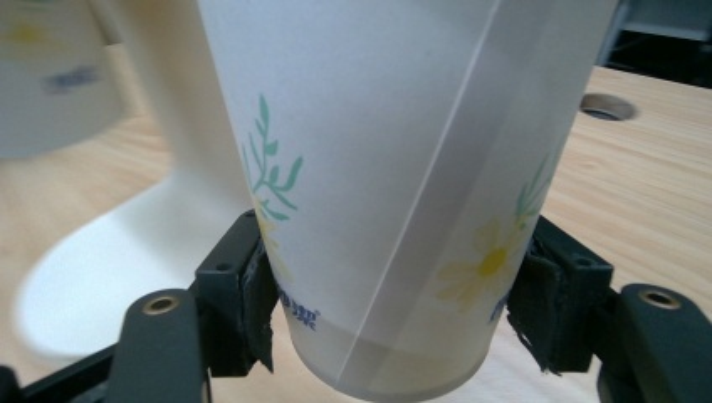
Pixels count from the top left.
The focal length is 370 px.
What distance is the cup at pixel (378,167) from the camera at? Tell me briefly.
It's roughly 4.8cm from the lens.
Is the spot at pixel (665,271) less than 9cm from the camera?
no
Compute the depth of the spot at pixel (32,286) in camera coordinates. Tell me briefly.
Estimated at 18.7cm.
